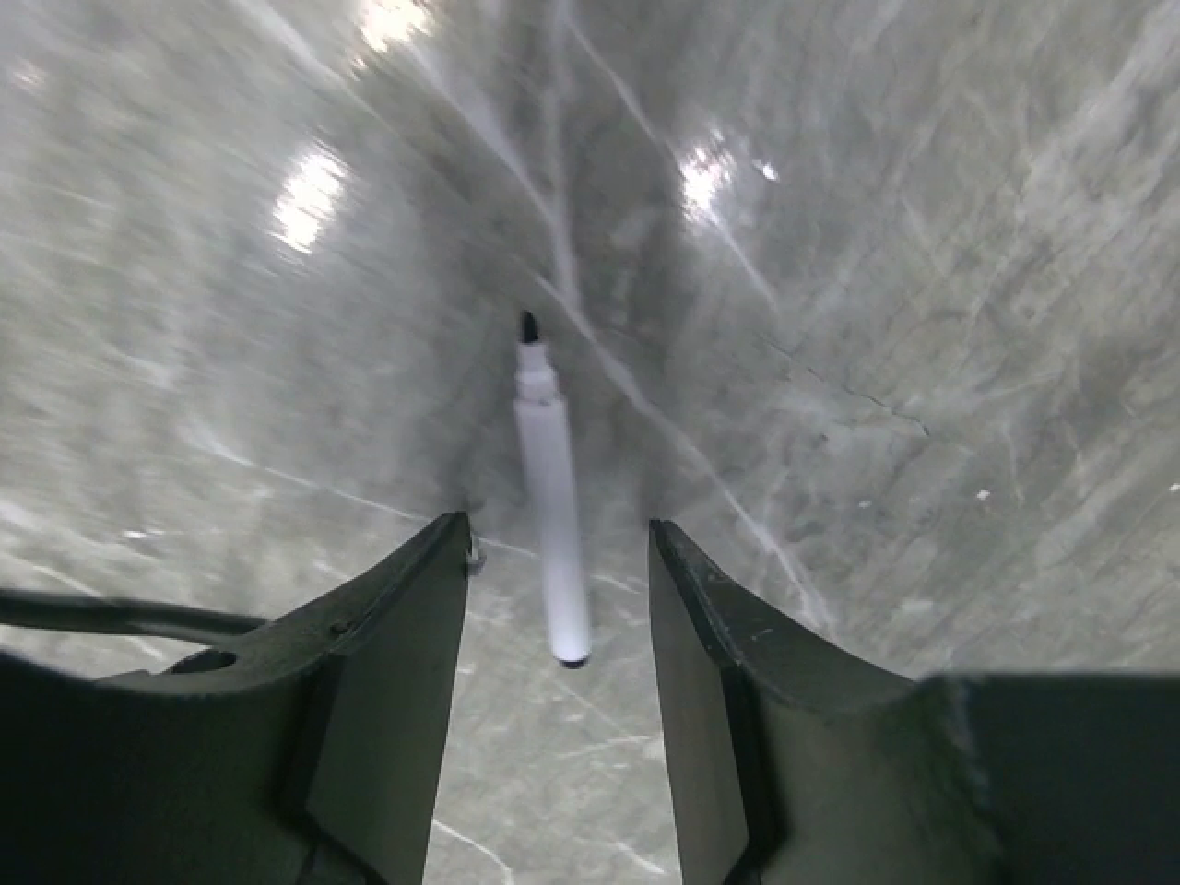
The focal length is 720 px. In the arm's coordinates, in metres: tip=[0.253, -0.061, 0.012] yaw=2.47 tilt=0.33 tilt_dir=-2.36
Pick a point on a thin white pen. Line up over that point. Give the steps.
Thin white pen: pixel (550, 489)
Where the gripper would land: (559, 532)
Gap right in the image ≈ -0.002 m
Gap up in the image ≈ 0.012 m
Image right, in the arm's axes = (cos(yaw), sin(yaw)) = (cos(2.47), sin(2.47)) = (-0.783, 0.622)
Image up, in the arm's axes = (-sin(yaw), cos(yaw)) = (-0.622, -0.783)
Move = gap right × image right + gap up × image up = -0.002 × (-0.783, 0.622) + 0.012 × (-0.622, -0.783) = (-0.006, -0.011) m
Target = tip + move = (0.253, -0.061) + (-0.006, -0.011) = (0.247, -0.072) m
Length of the move = √((-0.006)² + (-0.011)²) = 0.013 m
Lined up already (within 0.02 m)? 0.013 < 0.02, so yes
